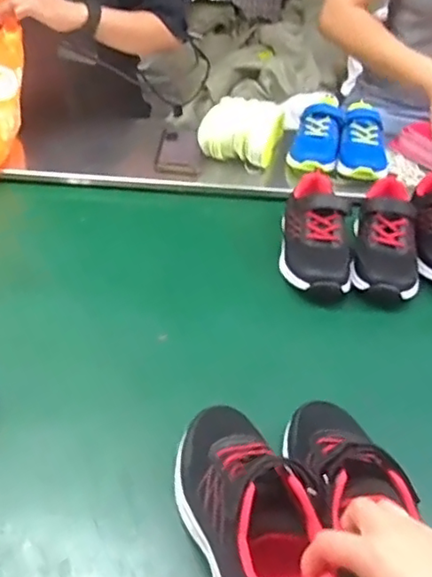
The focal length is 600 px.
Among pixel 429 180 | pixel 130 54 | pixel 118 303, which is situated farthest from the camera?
pixel 130 54

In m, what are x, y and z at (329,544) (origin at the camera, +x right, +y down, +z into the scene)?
(0.073, 0.165, 0.416)

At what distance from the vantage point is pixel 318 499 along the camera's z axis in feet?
1.510

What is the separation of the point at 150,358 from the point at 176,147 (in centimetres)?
42.9

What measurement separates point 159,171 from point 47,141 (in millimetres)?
270

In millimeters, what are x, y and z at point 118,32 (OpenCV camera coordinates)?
(-163, -429, 957)

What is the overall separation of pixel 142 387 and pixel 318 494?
25.1cm

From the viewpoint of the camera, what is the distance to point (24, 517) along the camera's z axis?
502 millimetres

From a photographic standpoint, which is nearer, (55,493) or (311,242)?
(55,493)

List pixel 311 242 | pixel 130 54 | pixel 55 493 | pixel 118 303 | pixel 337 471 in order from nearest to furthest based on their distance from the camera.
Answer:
1. pixel 337 471
2. pixel 55 493
3. pixel 118 303
4. pixel 311 242
5. pixel 130 54

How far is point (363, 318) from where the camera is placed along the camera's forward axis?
0.767 metres

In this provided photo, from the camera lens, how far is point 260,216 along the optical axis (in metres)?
0.859

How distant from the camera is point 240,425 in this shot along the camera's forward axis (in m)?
0.552

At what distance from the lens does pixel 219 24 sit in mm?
2714

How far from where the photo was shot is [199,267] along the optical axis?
2.509 feet

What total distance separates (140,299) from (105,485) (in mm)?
242

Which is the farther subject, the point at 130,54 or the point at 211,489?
the point at 130,54

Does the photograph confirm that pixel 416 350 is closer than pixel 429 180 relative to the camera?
Yes

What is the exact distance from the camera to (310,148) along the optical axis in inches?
37.99

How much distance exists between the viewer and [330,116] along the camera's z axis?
0.978 meters

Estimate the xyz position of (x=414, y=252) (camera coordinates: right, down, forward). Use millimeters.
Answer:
(257, -49, 800)

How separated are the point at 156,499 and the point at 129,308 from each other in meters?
0.240

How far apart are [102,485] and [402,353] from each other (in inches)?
16.20
